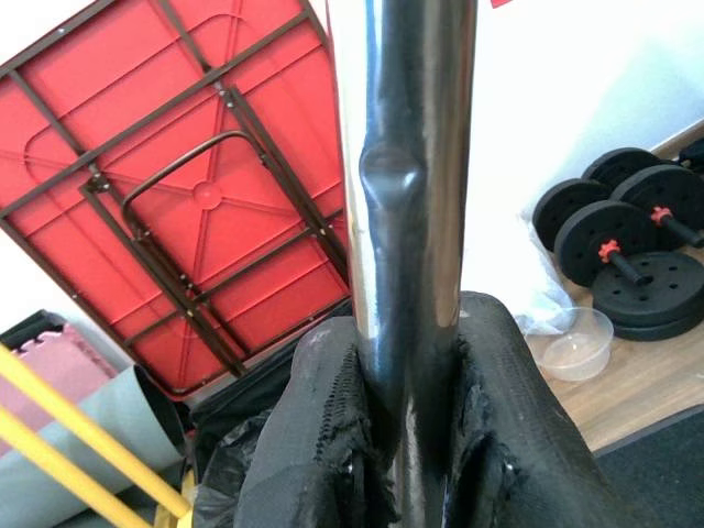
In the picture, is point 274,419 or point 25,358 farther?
point 25,358

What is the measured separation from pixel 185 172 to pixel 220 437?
0.605m

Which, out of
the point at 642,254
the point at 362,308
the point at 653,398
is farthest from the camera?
the point at 642,254

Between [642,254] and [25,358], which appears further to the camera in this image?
[25,358]

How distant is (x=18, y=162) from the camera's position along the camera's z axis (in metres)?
1.004

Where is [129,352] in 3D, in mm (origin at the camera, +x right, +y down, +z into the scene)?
(-591, 247, 1185)

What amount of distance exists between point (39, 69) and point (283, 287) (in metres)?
0.724

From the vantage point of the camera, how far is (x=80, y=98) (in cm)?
97.8

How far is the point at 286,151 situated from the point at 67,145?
1.606 ft

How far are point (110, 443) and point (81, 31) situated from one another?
897 millimetres

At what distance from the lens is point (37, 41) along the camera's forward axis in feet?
3.037

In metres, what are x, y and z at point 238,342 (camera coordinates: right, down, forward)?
(-0.310, 0.226, 1.222)

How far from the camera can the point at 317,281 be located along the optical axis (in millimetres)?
1200

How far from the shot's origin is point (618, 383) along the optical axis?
845mm

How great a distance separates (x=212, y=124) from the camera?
103.4 cm

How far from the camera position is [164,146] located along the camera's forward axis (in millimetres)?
1035

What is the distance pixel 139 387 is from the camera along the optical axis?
3.593 feet

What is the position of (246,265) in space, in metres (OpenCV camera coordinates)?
(-0.271, 0.015, 1.159)

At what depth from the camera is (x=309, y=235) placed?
115.0 cm

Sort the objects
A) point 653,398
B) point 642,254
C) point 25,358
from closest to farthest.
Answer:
point 653,398 < point 642,254 < point 25,358

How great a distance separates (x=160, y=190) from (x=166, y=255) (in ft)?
0.527

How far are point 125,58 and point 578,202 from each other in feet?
3.612

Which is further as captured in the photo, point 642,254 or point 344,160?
point 642,254
